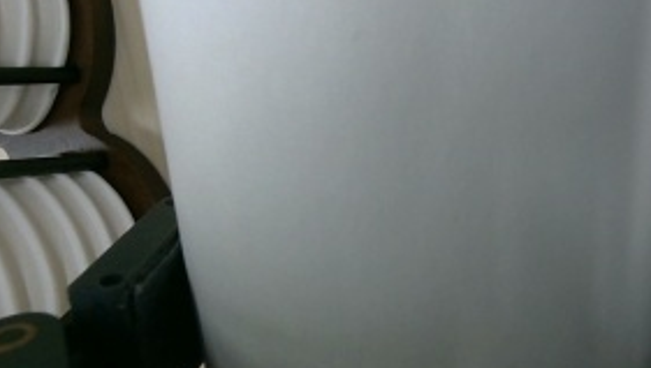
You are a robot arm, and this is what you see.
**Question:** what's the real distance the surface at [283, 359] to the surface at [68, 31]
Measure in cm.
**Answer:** It's about 19.3 cm.

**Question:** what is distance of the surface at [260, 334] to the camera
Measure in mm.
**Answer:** 61 mm from the camera.

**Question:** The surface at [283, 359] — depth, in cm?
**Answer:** 6.0 cm or so.

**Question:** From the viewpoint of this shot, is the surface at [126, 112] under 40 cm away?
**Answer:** yes

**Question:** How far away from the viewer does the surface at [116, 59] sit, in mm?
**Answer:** It's about 217 mm away.

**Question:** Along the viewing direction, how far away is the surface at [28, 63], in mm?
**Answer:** Somewhere near 197 mm.

